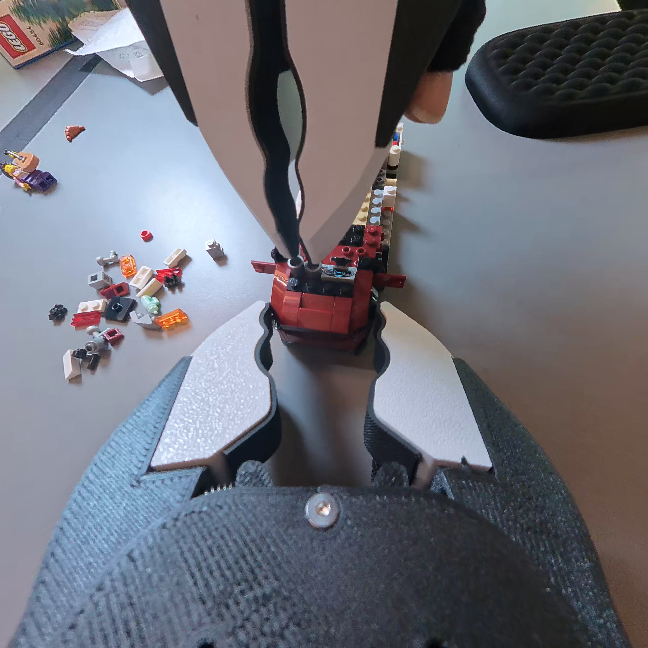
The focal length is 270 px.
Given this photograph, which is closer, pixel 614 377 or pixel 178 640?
pixel 178 640

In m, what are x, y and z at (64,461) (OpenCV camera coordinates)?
(-0.139, 0.073, 0.145)

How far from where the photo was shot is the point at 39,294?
19.3 centimetres

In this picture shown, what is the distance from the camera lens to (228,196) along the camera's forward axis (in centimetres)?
21.7

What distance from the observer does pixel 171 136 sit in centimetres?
25.6

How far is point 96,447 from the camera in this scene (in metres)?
0.15

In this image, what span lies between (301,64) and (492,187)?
18.2 cm

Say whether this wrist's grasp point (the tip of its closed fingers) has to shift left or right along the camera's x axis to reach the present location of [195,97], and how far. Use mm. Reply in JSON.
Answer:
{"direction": "left", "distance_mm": 39}

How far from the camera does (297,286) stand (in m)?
0.13

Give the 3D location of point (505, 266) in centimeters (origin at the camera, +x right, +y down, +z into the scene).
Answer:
(11.3, -3.6, 16.9)

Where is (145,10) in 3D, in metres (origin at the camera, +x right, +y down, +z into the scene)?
(-0.049, -0.085, 0.074)

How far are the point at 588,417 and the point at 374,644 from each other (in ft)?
0.51

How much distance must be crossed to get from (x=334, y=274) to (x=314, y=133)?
60mm

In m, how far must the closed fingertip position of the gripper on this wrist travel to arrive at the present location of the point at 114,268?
0.16

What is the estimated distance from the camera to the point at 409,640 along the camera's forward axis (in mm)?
37

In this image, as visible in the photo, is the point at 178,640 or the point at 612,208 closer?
the point at 178,640

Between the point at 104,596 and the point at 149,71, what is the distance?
417 mm

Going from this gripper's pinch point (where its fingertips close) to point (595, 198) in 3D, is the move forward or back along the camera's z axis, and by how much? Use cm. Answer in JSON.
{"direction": "forward", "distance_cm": 3.9}

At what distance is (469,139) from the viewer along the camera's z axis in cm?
21.8

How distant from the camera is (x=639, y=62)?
0.20m

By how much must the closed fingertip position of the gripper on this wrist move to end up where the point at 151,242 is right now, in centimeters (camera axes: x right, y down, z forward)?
(-12.9, -5.2, 6.0)

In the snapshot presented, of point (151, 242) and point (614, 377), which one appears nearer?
point (614, 377)

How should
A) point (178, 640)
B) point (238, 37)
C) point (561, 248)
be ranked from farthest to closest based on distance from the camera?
point (561, 248), point (238, 37), point (178, 640)

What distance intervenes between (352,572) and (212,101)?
0.397ft

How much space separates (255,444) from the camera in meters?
0.07

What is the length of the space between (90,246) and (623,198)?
0.38 meters

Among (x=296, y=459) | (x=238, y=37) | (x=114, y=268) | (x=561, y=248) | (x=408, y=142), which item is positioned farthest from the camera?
(x=408, y=142)
